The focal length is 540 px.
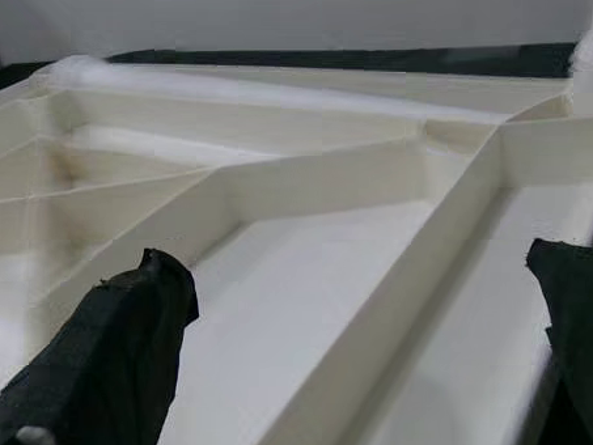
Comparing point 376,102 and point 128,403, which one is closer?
point 128,403

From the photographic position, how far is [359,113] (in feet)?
1.106

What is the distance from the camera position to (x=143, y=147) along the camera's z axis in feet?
1.438

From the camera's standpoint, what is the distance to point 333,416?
165 millimetres

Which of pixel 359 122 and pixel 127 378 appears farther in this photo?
pixel 359 122

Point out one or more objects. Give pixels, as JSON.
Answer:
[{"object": "tabletop", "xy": [335, 285]}]

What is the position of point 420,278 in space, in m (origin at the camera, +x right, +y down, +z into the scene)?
(0.048, 0.021, 0.206)

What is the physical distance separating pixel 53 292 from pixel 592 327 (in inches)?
8.04

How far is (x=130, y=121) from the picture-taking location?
1.528ft

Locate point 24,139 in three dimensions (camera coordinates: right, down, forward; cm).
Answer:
(-23.9, -7.4, 48.8)

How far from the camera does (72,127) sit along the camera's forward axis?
50.3cm

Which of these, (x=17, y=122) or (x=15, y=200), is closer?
(x=15, y=200)

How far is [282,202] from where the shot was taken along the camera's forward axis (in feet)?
1.005

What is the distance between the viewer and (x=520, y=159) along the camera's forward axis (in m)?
0.269

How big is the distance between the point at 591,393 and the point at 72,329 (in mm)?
76

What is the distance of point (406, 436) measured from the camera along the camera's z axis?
16.5 cm

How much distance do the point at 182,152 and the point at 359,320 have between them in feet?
0.911

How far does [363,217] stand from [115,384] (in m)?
0.235
